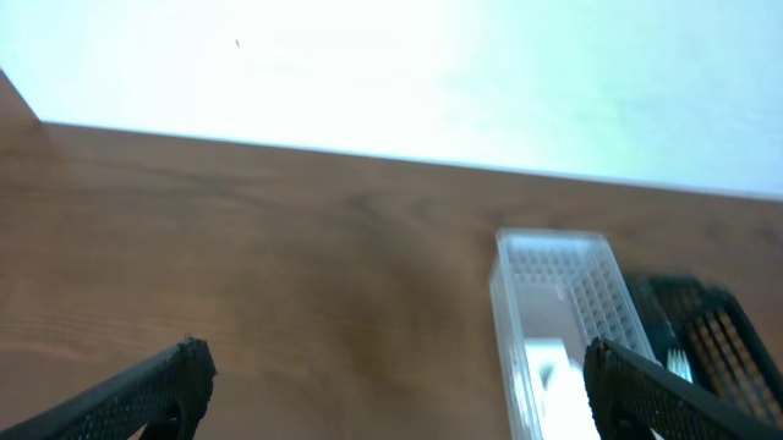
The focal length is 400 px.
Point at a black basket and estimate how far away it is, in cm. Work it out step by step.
Location: (691, 315)
Edges: (692, 372), (735, 299)
Apparent size = √((735 - 692)² + (372 - 299)²) = 85 px
Real size ≈ 9.3 cm
Depth = focal length · real size / apparent size = 400 · 9.3 / 85 = 43.8 cm
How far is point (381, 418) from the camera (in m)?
0.396
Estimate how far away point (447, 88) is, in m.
0.531
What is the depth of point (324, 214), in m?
0.552
